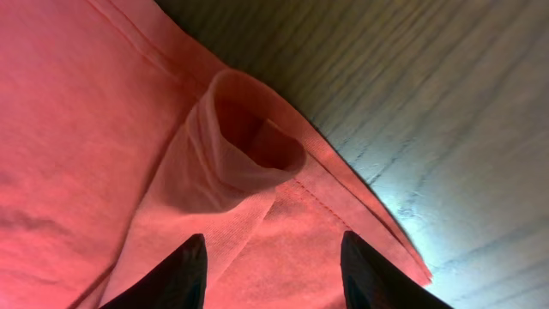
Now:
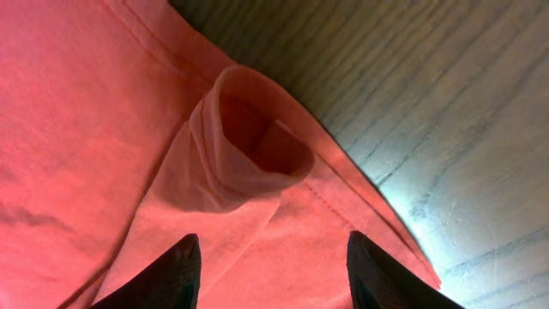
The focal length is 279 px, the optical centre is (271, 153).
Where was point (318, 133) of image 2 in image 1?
[310, 133]
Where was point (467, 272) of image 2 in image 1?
[454, 269]
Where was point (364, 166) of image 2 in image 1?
[353, 166]
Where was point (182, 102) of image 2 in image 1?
[177, 107]
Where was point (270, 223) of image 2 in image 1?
[265, 220]
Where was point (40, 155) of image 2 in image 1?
[38, 160]
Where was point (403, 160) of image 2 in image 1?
[390, 161]
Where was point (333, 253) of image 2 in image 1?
[325, 253]
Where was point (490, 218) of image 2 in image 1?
[474, 216]
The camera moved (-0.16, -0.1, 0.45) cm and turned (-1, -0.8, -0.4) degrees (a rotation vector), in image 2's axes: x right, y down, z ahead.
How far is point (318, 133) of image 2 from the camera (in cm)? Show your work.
In image 1: (310, 133)
Lens distortion: small
With the camera's turn undone = (310, 133) rotated by (1, 0.8, 0.4) degrees = (314, 128)
Shift in y = 128 − 133 = -5 px, too small to triangulate
Depth by eye ≈ 11.8 cm
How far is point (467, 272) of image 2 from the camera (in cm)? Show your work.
In image 1: (454, 269)
Lens distortion: small
With the camera's turn undone = (454, 269) rotated by (1, 0.8, 0.4) degrees = (457, 266)
Shift in x = 457 − 467 = -10 px
Pixels from centre = 457 − 271 = 186 px
Depth = (focal length × move right − pixels from centre × move ahead) / shift = (279 × (-0.16) − 186 × 0.45) / (-10) = (-44.64 − 83.7) / (-10) = -128.34 / (-10) = 12.8 cm
